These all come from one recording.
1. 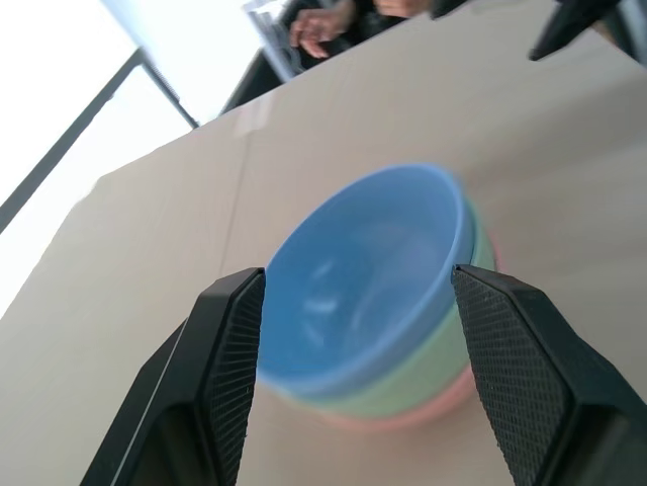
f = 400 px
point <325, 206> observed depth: 26.3 centimetres
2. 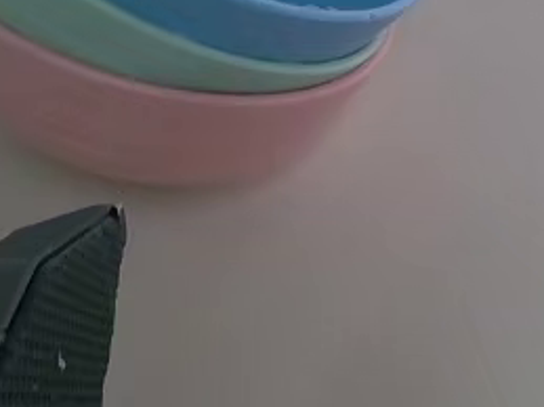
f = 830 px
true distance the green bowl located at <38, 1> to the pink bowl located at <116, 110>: 3.1 centimetres
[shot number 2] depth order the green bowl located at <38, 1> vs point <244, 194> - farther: point <244, 194>
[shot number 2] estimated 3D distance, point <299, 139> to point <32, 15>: 7.8 centimetres
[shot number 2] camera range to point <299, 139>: 22.7 centimetres
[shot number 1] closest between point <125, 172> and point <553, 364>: point <553, 364>
